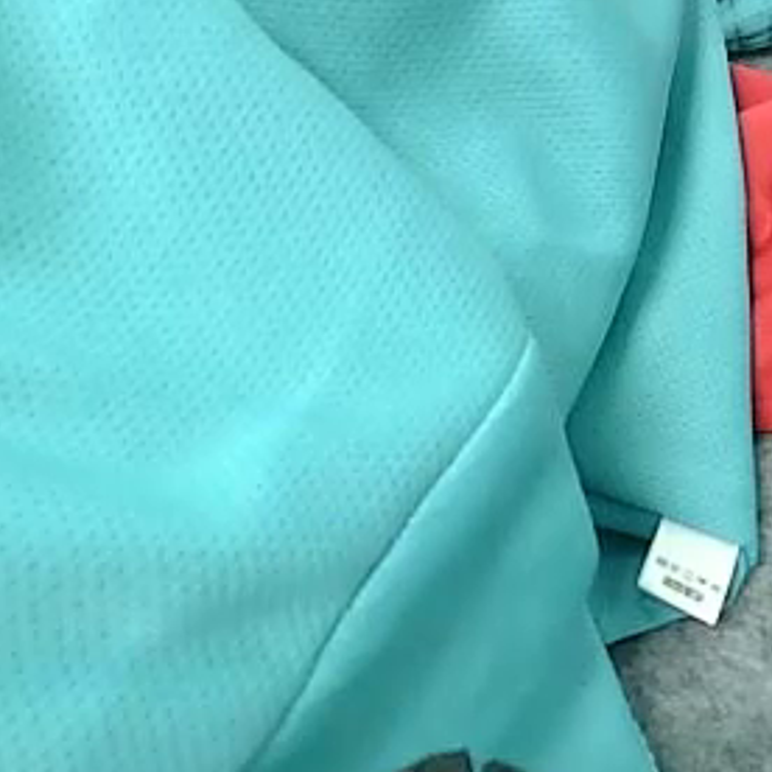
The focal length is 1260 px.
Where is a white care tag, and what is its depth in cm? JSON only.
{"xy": [689, 572], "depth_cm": 19.2}
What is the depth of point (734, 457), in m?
0.200
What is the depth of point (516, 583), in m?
0.145
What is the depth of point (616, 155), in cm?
19.0
